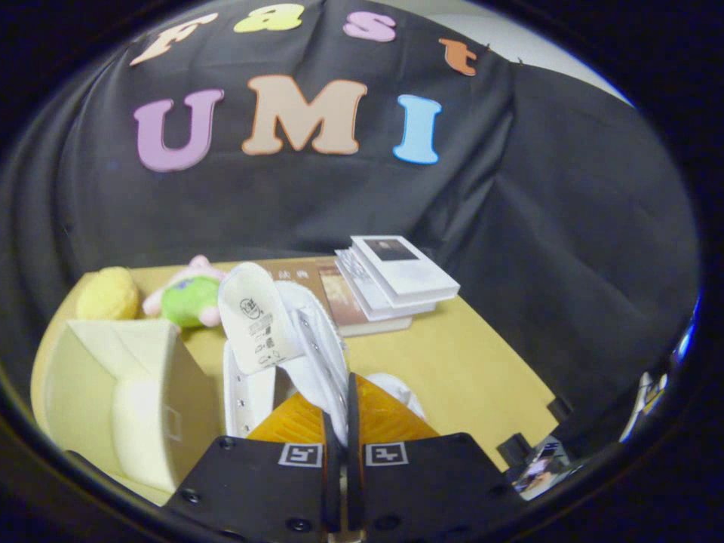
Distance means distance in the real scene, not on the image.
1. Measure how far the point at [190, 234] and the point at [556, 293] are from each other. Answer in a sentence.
As the crow flies, the point at [190, 234] to the point at [556, 293] is 1.340m.
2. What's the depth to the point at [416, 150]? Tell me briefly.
Measured from the camera, the point at [416, 150] is 0.794m away.
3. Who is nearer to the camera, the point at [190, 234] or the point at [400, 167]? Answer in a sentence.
Between the point at [190, 234] and the point at [400, 167], the one closer to the camera is the point at [190, 234].
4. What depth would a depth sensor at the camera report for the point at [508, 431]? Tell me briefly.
The scene depth at the point at [508, 431] is 0.293m.
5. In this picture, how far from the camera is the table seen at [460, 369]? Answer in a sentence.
The range from the camera to the table seen at [460, 369] is 0.434m.
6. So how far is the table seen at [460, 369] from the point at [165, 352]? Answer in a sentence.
Between the table seen at [460, 369] and the point at [165, 352], the distance is 0.492m.
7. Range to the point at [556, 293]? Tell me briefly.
The point at [556, 293] sits 0.726m from the camera.
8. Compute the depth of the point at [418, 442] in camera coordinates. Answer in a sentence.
From where the picture was taken, the point at [418, 442] is about 0.064m away.
